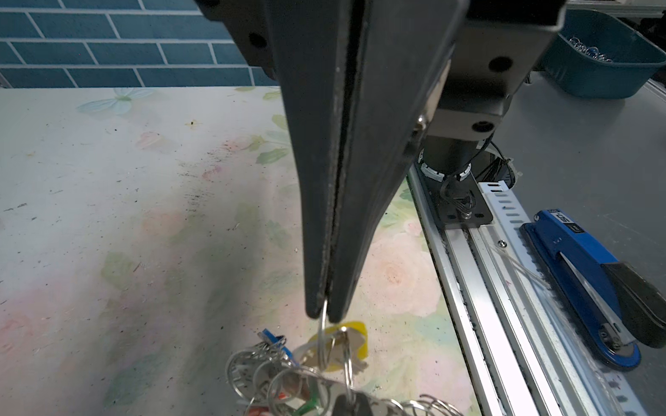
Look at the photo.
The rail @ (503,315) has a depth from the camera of 26.5cm.
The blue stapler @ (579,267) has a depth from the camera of 25.9cm.
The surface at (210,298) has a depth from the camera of 28.0cm.
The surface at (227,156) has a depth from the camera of 42.6cm.
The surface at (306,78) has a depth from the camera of 5.9cm.
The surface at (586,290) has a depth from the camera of 25.4cm.
